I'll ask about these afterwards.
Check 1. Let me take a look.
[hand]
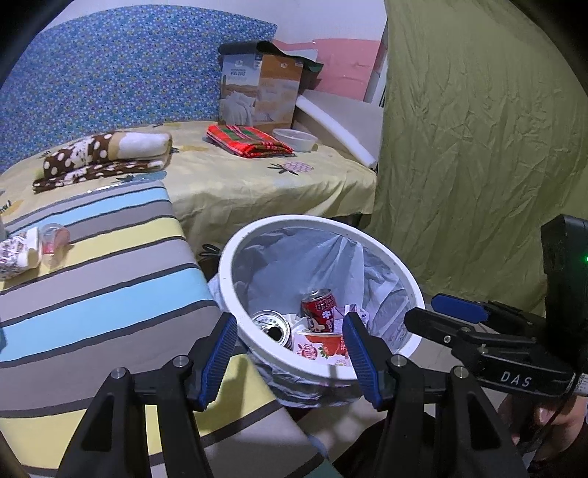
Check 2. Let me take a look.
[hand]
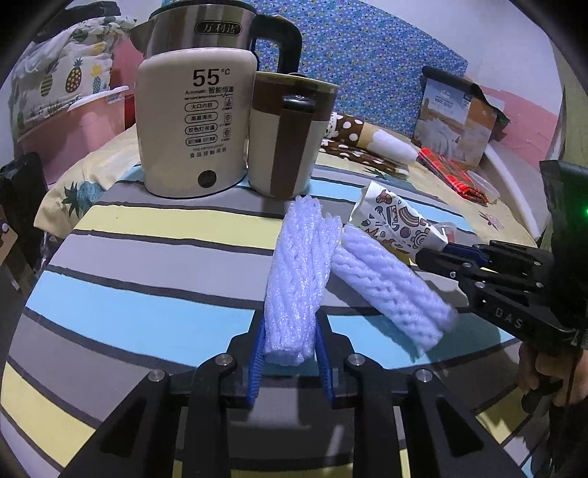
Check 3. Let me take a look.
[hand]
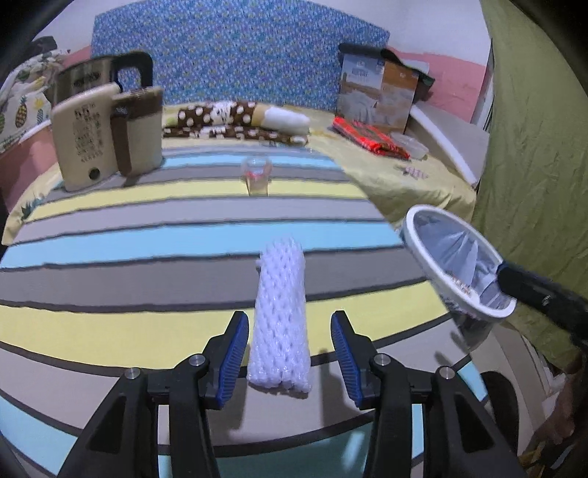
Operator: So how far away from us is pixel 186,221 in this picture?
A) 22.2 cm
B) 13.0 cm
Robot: A)
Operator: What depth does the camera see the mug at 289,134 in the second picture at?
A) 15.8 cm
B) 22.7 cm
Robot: A)
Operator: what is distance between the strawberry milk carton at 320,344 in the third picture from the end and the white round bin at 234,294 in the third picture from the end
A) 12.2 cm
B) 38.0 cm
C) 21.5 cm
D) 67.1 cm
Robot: A)
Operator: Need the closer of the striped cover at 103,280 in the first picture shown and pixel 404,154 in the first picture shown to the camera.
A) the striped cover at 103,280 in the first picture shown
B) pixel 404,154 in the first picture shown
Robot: A)
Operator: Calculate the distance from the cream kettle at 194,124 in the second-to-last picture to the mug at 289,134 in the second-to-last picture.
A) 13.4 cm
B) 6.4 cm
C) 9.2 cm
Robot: C)
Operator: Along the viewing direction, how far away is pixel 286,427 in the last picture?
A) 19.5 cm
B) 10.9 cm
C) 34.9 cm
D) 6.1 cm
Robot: B)
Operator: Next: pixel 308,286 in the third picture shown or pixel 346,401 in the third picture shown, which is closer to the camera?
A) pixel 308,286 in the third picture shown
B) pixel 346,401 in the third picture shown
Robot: B)
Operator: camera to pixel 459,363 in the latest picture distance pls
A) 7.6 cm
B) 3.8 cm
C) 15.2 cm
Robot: C)
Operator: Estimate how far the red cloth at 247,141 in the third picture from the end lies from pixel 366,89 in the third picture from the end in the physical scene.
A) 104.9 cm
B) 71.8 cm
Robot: B)
